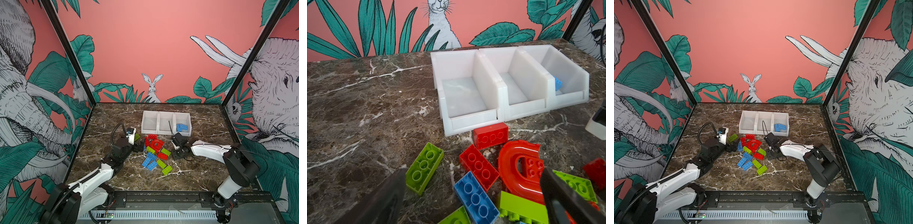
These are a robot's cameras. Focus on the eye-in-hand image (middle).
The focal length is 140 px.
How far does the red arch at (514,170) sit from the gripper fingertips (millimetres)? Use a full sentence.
The red arch at (514,170) sits 164 mm from the gripper's fingertips.
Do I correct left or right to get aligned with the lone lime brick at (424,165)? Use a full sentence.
Relative to the end effector, the lone lime brick at (424,165) falls on the left.
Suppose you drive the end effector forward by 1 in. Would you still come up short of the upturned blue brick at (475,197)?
yes
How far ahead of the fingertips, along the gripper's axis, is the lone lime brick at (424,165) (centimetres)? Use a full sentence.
The forward distance from the fingertips along the tool axis to the lone lime brick at (424,165) is 9.2 cm.
